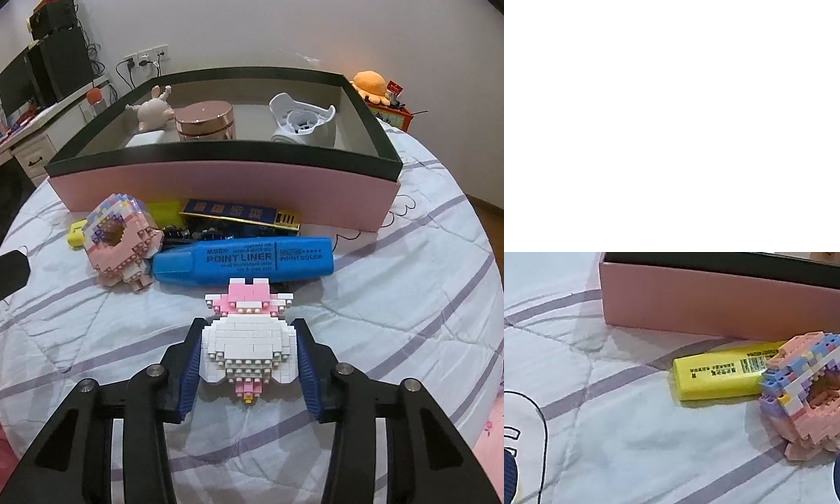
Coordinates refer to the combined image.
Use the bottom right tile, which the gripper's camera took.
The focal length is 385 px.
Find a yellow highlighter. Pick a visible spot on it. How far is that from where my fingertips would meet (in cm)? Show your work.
Where the fingertips would meet: at (671, 438), depth ≈ 13.1 cm
Yellow highlighter: at (719, 371), depth ≈ 18.5 cm
Forward = object depth - fingertip depth = 18.5 - 13.1 = 5.4 cm
Right of the fingertips ≈ 2.3 cm
Down from the fingertips ≈ -1.9 cm
Straight-line distance = sqrt(forward^2 + right^2 + down^2) = sqrt(5.4^2 + 2.3^2 + (-1.9)^2) = 6.2 cm
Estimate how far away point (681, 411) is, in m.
0.181
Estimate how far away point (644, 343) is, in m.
0.203
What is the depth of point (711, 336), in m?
0.210
